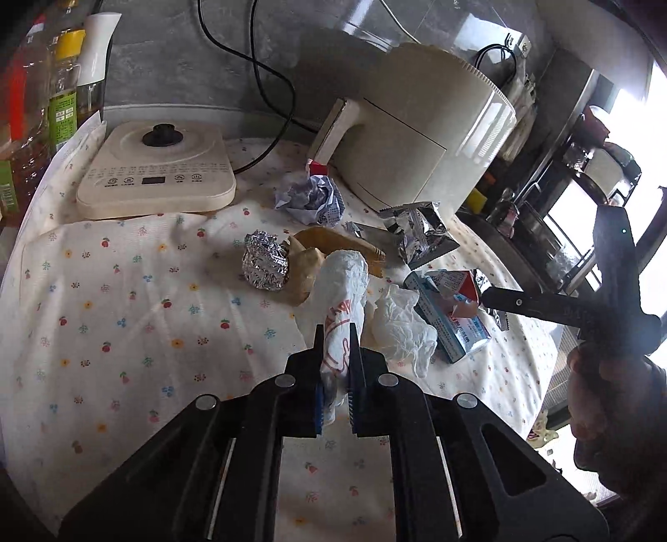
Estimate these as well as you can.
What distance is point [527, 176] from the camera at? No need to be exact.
Around 0.62 m.
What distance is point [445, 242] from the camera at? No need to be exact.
Around 0.26 m.
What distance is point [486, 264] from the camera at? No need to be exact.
Around 0.38 m.
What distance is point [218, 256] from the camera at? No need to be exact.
Around 0.19 m.
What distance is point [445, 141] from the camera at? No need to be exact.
Around 0.27 m.
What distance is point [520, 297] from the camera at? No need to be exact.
Around 0.16 m.
